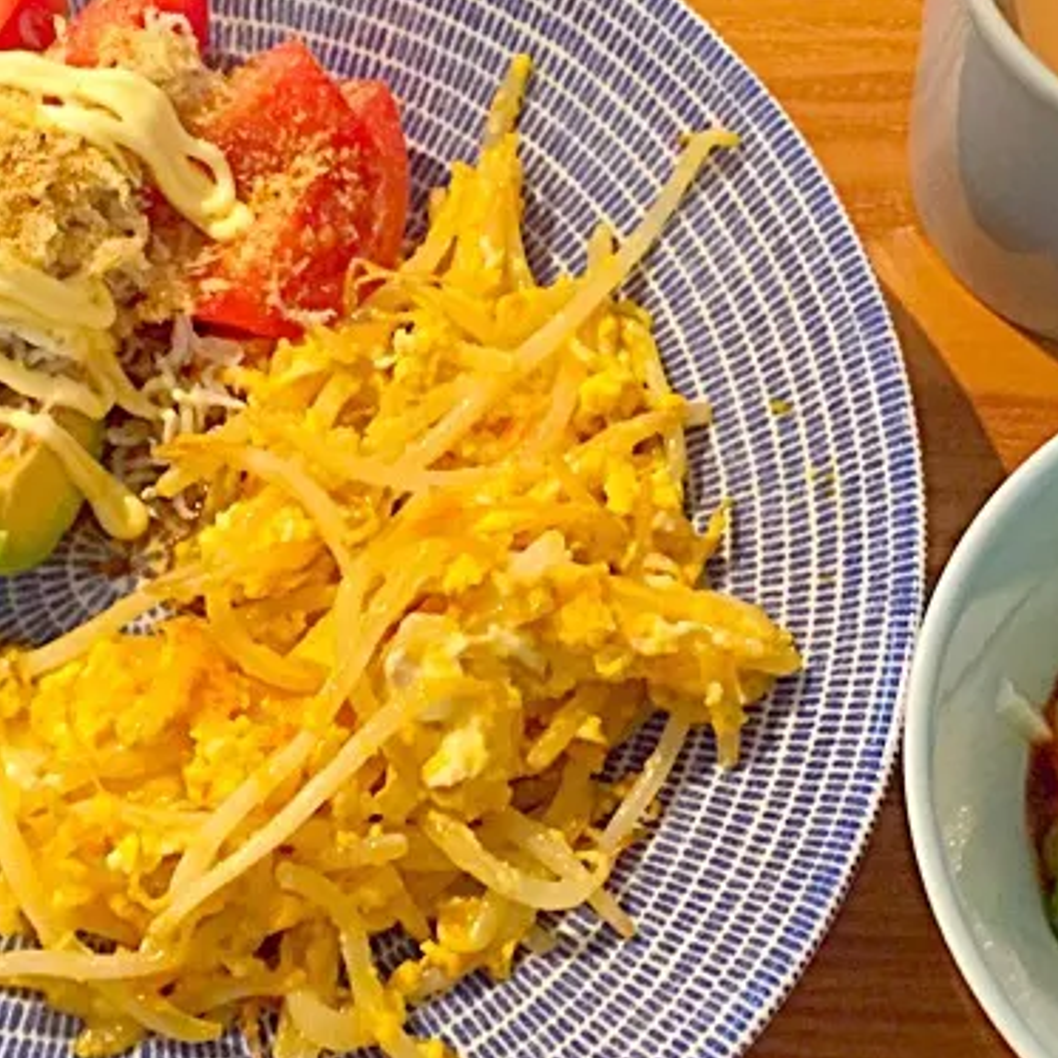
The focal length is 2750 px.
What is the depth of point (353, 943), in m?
0.42
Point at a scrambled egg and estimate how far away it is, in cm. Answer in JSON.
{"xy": [350, 676], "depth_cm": 41.9}
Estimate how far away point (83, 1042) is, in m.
0.41
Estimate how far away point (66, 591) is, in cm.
45.9
